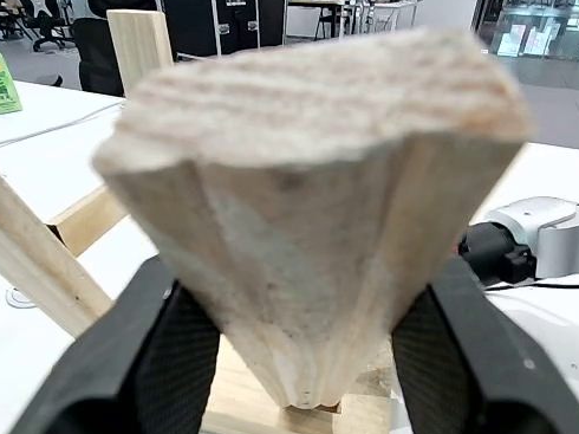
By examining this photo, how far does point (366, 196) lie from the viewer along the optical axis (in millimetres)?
47

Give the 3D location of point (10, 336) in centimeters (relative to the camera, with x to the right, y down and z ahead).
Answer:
(-24.0, 10.3, 31.3)

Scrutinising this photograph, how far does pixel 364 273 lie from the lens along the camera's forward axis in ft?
0.19

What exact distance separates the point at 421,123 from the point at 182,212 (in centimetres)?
3.4

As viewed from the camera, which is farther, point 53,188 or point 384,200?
point 53,188

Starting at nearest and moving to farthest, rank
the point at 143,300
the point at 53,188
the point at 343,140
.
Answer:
1. the point at 343,140
2. the point at 143,300
3. the point at 53,188

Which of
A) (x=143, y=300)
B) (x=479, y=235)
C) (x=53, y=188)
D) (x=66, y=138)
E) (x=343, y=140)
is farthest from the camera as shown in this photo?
(x=66, y=138)

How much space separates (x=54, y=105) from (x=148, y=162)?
102.1 cm

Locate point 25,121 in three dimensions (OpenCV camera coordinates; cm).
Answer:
(-56.4, -20.4, 78.4)

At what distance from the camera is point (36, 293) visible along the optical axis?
0.547 feet

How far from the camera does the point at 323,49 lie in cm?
5.2

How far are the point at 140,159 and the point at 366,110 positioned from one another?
30 mm

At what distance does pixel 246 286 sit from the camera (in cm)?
6.2

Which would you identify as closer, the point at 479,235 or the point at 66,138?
the point at 479,235

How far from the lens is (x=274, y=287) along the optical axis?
6.1cm

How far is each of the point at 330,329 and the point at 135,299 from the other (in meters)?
0.04

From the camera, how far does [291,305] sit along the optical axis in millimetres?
65

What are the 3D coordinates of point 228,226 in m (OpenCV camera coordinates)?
(-0.009, 0.001, 0.052)

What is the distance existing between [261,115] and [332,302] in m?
0.04

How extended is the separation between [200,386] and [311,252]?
0.135 feet

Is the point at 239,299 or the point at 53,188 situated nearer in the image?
the point at 239,299

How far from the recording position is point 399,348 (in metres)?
0.08

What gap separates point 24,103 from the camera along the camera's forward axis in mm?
893
